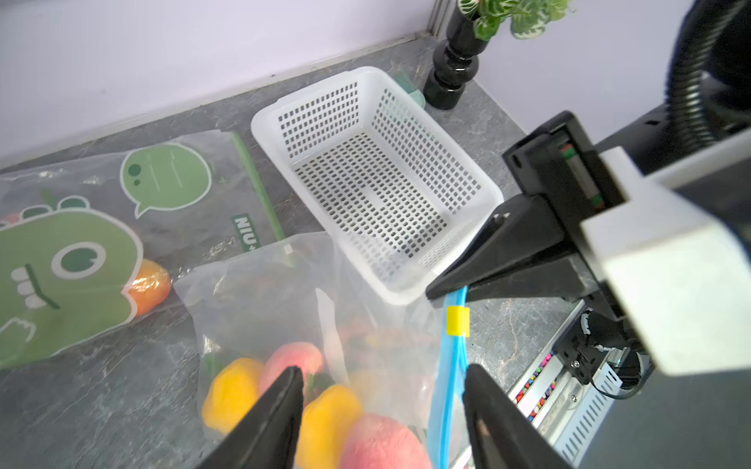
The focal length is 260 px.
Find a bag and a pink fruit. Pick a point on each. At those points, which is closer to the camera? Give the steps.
Bag: pixel (110, 223), depth ≈ 33.4 cm
Pink fruit: pixel (295, 355), depth ≈ 26.8 cm
Compare the depths: 26.8 < 33.4
Answer: pink fruit
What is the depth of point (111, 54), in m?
0.41
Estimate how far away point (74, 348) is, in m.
0.33
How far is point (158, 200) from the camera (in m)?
0.37
